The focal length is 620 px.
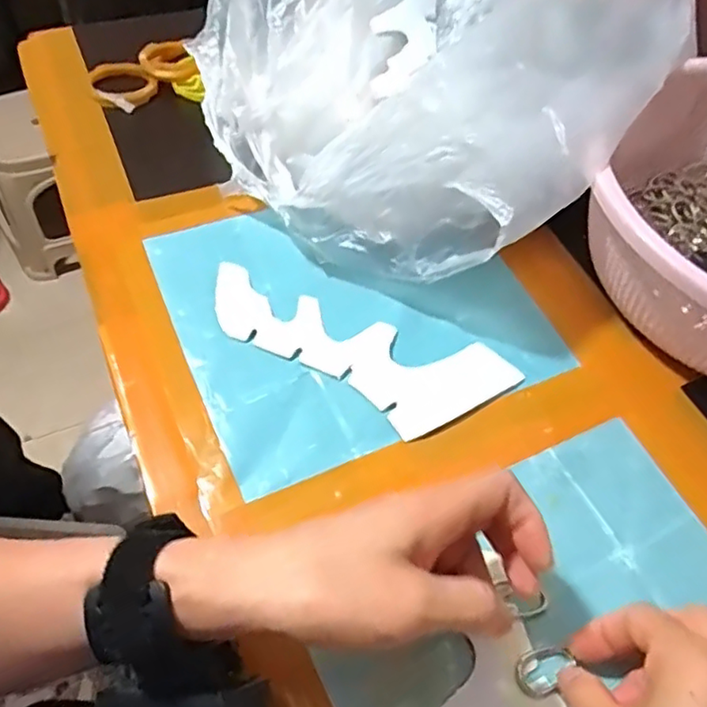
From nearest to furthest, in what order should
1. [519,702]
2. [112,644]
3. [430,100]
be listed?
[112,644], [519,702], [430,100]

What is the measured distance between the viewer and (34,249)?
1.342 meters

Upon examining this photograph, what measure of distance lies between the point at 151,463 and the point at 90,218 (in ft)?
0.624

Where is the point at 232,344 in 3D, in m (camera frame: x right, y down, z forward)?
(-0.081, -0.006, 0.417)

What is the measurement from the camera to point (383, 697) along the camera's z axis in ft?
0.985

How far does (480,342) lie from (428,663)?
20.4 cm

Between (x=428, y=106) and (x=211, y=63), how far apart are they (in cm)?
23.6

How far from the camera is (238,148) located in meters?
0.485

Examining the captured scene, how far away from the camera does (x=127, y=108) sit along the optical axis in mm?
557

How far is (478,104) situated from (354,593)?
275 millimetres

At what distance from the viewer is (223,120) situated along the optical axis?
1.651 feet

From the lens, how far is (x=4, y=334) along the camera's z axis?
1353mm

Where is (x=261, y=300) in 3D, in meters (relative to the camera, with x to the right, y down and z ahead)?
(-0.065, -0.037, 0.437)

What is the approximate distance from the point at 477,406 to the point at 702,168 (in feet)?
1.052

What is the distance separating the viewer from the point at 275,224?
1.602 feet

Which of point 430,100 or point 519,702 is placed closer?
point 519,702

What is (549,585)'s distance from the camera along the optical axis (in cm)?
34.1

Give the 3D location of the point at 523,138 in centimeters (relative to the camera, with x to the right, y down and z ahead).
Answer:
(10.1, -12.8, 37.2)

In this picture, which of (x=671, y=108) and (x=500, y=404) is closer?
(x=500, y=404)

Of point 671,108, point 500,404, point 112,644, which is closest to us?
point 112,644

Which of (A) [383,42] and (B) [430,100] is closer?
(B) [430,100]

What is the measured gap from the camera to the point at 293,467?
36.6 cm

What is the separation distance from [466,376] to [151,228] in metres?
0.261
